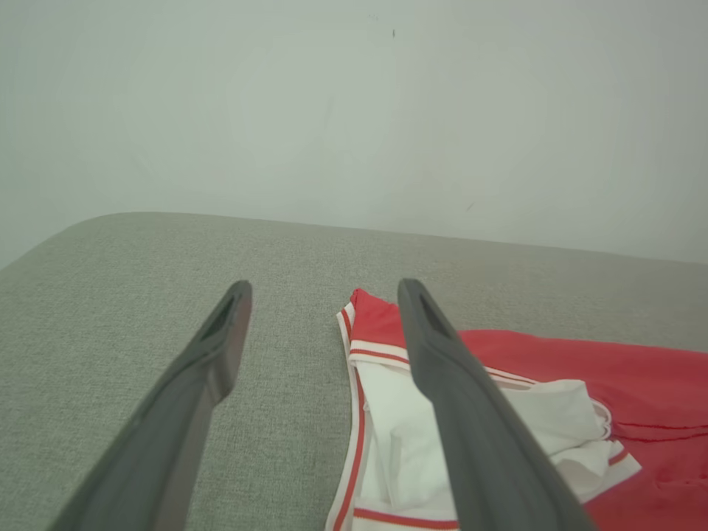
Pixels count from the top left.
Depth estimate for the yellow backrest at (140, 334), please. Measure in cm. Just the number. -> not in view
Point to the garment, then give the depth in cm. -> (659, 384), 25.9 cm
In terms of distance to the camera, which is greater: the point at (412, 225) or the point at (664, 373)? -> point at (412, 225)
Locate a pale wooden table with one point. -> no pale wooden table in view
